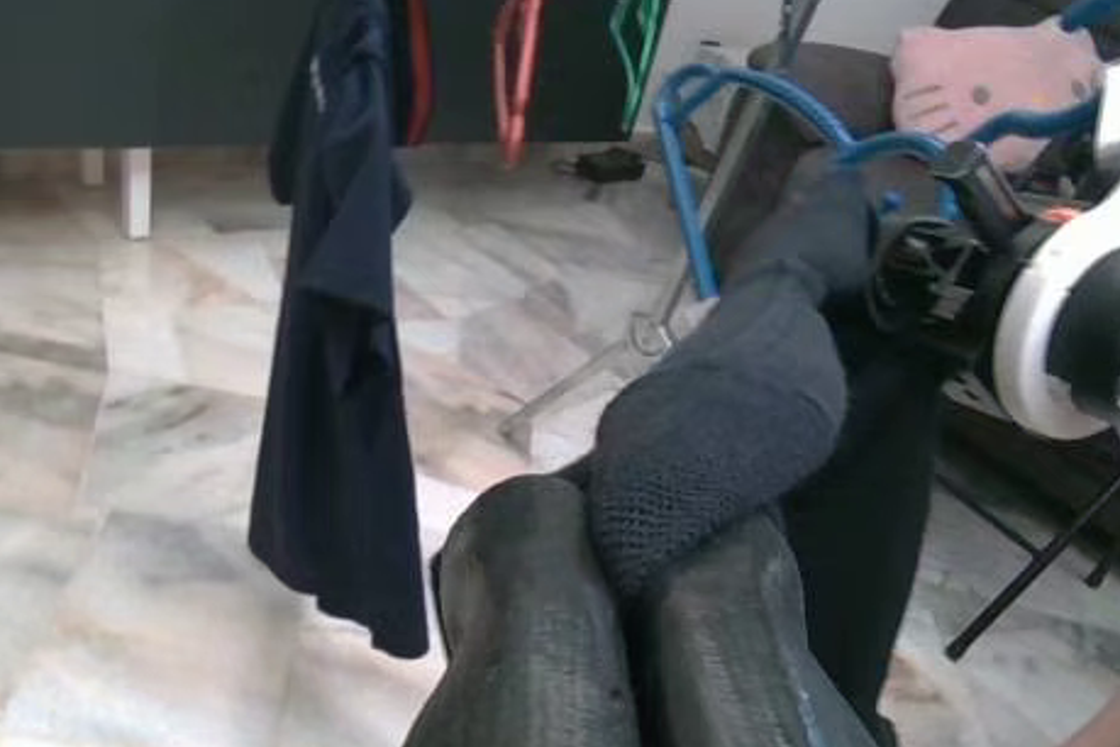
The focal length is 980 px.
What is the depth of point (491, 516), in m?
0.084
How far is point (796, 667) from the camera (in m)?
0.068
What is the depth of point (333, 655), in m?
1.133
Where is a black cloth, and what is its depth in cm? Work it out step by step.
Pixel: (333, 523)
Edges: (315, 28), (339, 616)
Span in the image = √((339 - 315)² + (616 - 28)²) = 588 px
Physical span ≈ 53.0 cm
Distance = focal length × physical span / span in the image = 980 × 53.0 / 588 = 88.3 cm
